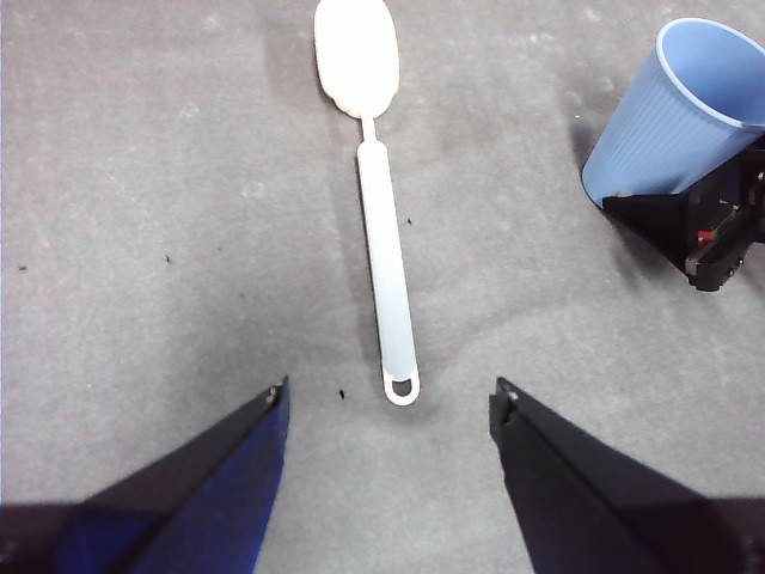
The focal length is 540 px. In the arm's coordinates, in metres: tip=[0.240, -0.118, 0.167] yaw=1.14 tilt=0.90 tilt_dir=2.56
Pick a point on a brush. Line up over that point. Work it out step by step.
Brush: pixel (385, 263)
Spot straight below the gripper: (334, 501)
Gap right in the image ≈ 0.021 m
Gap up in the image ≈ 0.124 m
Image right, in the arm's axes = (cos(yaw), sin(yaw)) = (cos(1.14), sin(1.14)) = (0.418, 0.909)
Image up, in the arm's axes = (-sin(yaw), cos(yaw)) = (-0.909, 0.418)
Move = gap right × image right + gap up × image up = 0.021 × (0.418, 0.909) + 0.124 × (-0.909, 0.418) = (-0.104, 0.071) m
Goal = tip + move = (0.240, -0.118) + (-0.104, 0.071) = (0.136, -0.047) m
Distance to move = √((-0.104)² + 0.071²) = 0.126 m
Lined up before moving (within 0.02 m)? 0.126 ≥ 0.02, so no
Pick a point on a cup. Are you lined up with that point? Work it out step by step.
Cup: pixel (669, 120)
Spot straight below the gripper: (334, 501)
Gap right in the image ≈ 0.164 m
Gap up in the image ≈ 0.182 m
Image right, in the arm's axes = (cos(yaw), sin(yaw)) = (cos(1.14), sin(1.14)) = (0.418, 0.909)
Image up, in the arm's axes = (-sin(yaw), cos(yaw)) = (-0.909, 0.418)
Move = gap right × image right + gap up × image up = 0.164 × (0.418, 0.909) + 0.182 × (-0.909, 0.418) = (-0.097, 0.225) m
Goal = tip + move = (0.240, -0.118) + (-0.097, 0.225) = (0.143, 0.107) m
Distance to move = √((-0.097)² + 0.225²) = 0.245 m
Lined up (within 0.02 m)? 0.245 ≥ 0.02, so no
